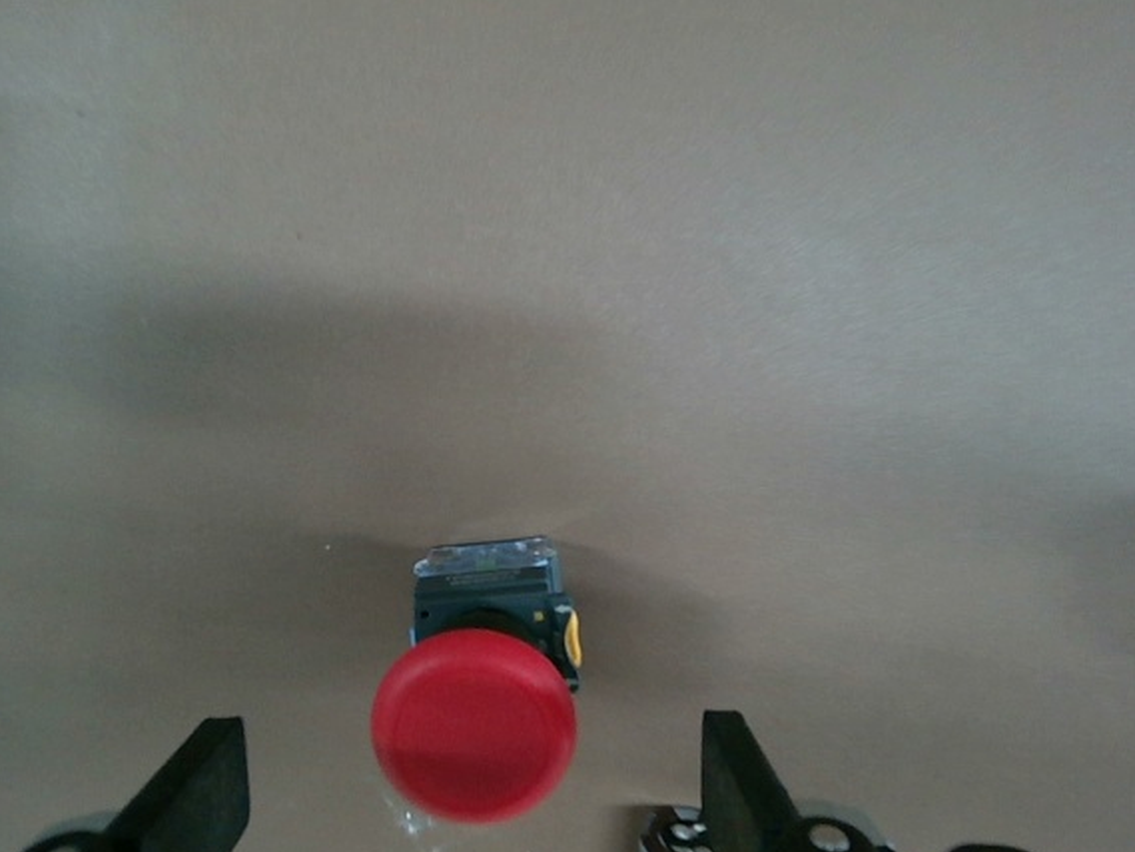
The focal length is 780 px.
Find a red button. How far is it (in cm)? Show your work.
Position in the image: (473, 725)
Edges: (372, 725), (575, 725)
Size in the image = 575 − 372 = 203 px
Physical size ≈ 3.7 cm
Distance from the camera = focal length × physical size / size in the image = 780 × 3.7 / 203 = 14.2 cm
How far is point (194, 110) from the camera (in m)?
0.197
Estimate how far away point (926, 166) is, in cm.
19.7
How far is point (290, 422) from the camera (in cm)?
21.0
